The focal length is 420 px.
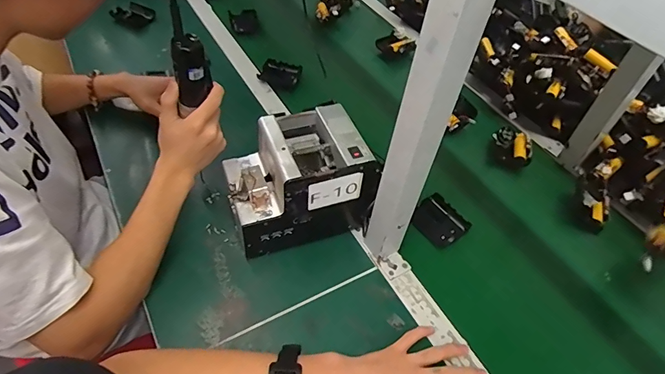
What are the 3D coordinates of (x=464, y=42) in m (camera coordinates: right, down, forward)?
(0.113, -0.123, 0.357)

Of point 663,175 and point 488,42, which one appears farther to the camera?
point 488,42

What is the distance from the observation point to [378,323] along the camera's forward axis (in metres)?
0.538

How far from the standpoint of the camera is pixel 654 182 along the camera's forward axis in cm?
69.9

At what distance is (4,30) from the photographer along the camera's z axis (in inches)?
18.22

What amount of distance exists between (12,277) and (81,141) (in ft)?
4.165

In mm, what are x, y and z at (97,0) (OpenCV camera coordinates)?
(-261, -208, 466)

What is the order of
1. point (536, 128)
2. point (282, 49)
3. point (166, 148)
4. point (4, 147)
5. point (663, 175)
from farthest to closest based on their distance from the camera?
1. point (282, 49)
2. point (536, 128)
3. point (663, 175)
4. point (166, 148)
5. point (4, 147)

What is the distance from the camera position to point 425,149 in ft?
1.466

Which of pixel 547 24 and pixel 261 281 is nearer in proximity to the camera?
pixel 261 281

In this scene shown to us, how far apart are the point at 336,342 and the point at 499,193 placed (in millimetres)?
446

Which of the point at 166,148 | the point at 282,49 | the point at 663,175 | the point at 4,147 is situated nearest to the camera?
the point at 4,147

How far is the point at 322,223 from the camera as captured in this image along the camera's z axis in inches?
24.02

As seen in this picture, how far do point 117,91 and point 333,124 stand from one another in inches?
16.88

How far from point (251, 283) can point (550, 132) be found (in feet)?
2.106

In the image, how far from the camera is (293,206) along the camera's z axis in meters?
0.535

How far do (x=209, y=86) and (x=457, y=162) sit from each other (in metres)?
0.473

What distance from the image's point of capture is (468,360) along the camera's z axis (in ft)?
1.700

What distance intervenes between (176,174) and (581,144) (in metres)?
0.675

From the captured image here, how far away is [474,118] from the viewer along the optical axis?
2.644ft

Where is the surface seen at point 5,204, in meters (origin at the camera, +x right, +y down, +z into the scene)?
(-0.315, 0.017, 0.403)

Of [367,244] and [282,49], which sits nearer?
[367,244]

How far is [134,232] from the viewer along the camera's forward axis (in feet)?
1.707
